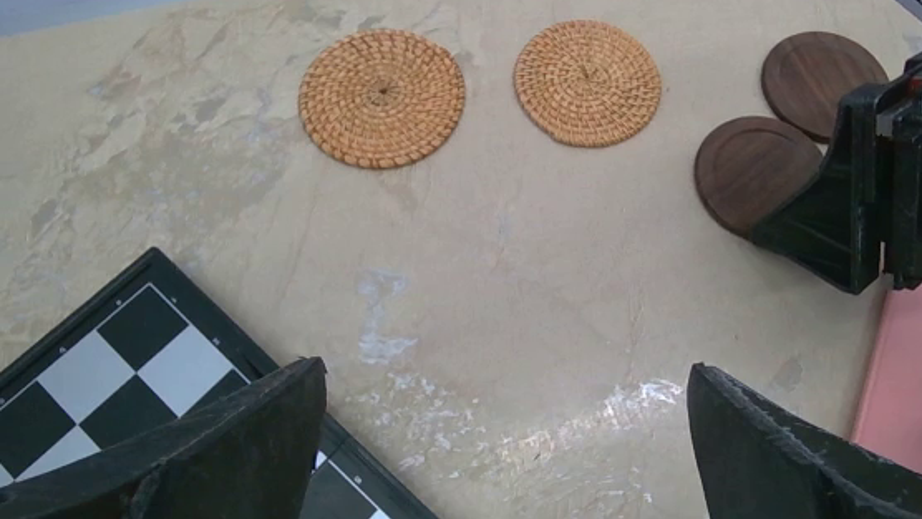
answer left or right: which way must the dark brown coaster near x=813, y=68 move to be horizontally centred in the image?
Left.
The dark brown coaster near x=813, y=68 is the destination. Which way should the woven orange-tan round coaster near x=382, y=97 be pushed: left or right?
Right.
